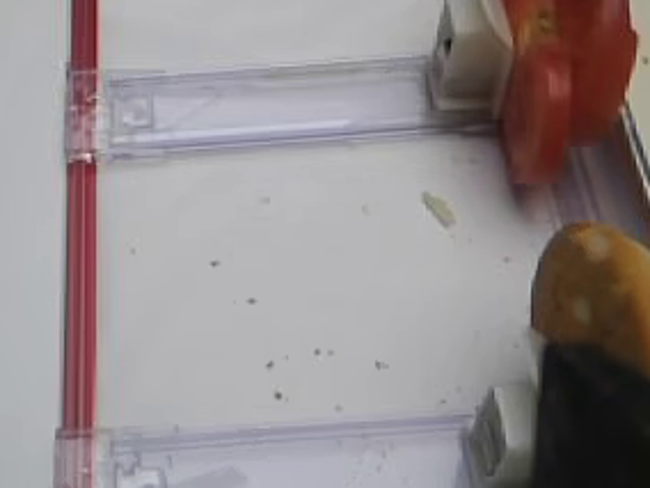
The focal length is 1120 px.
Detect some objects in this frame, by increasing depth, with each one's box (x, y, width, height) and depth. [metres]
1. red tomato slice: [501, 44, 71, 142], 0.344 m
2. clear plastic strip: [66, 55, 428, 105], 0.410 m

